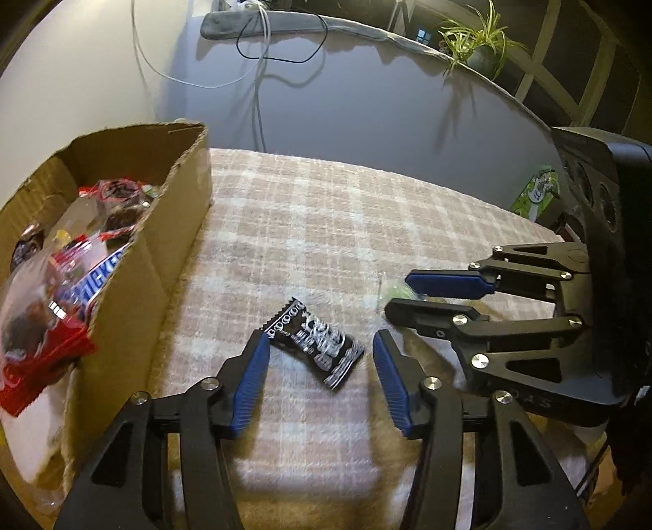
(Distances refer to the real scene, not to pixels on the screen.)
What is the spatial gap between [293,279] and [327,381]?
0.212 ft

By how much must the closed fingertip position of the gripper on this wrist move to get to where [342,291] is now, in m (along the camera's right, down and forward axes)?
(0.013, -0.022, 0.023)

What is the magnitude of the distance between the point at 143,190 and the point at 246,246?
0.084m

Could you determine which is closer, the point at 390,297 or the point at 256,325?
the point at 256,325

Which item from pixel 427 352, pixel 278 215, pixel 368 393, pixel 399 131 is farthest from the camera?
pixel 399 131

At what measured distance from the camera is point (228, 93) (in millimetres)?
475

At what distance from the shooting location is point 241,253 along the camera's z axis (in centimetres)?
15.5

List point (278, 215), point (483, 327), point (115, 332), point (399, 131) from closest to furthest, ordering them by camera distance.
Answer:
point (115, 332)
point (483, 327)
point (278, 215)
point (399, 131)

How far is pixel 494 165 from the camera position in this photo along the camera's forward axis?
2.036 feet

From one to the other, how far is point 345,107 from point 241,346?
23.93 inches

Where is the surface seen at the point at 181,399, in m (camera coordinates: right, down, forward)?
(-0.048, 0.045, 0.069)

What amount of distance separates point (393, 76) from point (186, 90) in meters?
0.518

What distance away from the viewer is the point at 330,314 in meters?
0.143

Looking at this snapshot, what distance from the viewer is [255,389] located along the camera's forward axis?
0.091 meters

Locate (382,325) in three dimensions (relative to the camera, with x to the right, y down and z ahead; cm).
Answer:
(3.7, 3.2, 14.5)

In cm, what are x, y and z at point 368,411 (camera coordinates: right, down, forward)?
(2.4, 7.2, 11.2)

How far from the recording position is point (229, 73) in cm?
43.2

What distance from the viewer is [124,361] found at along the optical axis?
6.9cm

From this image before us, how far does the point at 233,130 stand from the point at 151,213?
614 millimetres

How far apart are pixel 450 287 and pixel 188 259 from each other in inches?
6.56

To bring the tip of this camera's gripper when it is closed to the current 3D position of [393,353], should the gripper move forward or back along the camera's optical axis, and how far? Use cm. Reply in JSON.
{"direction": "back", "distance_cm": 3.5}

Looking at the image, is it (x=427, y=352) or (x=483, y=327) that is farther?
(x=427, y=352)

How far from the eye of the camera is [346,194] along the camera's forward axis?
0.711ft

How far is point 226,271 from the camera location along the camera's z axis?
0.476 feet

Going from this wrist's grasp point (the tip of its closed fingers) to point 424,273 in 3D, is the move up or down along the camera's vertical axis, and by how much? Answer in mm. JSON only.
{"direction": "up", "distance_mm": 33}

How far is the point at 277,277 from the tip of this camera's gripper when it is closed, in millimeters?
45
